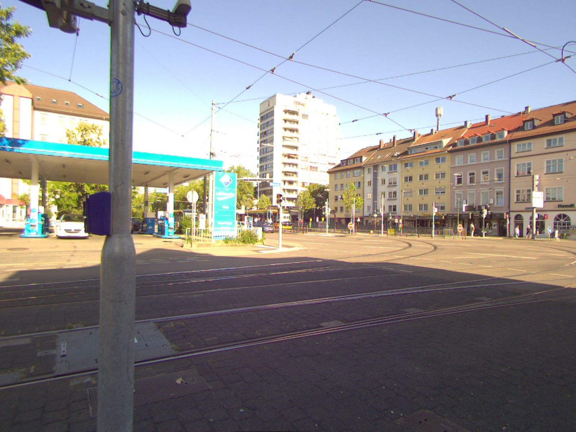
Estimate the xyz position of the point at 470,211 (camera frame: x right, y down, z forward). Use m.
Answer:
(30.10, -0.66, 59.93)

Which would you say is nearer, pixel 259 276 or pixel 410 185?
pixel 259 276

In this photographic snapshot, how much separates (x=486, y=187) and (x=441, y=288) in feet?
196

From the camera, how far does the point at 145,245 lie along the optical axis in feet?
55.9

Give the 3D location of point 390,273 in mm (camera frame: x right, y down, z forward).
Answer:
(2637, 1429, 9251)

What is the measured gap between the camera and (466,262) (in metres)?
12.2

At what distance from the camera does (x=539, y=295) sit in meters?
7.04

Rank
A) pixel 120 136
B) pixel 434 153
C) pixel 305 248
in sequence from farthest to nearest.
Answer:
pixel 434 153
pixel 305 248
pixel 120 136

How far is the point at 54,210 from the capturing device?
49287 millimetres

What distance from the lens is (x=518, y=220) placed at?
57580mm

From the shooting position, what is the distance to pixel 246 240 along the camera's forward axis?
19.6 metres

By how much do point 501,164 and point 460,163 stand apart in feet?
22.6

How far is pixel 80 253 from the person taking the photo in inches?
536

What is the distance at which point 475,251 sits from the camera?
1675 centimetres

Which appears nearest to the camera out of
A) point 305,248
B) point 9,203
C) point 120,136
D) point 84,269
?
point 120,136

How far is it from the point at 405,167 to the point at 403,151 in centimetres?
314

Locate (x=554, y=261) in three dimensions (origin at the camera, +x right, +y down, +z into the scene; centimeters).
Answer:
(960, 158, 1321)

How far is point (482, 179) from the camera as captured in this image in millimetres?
59799

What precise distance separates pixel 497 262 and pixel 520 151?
171ft

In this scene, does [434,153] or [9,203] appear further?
[434,153]

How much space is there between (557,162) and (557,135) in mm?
3658

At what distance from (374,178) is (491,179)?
2501 centimetres
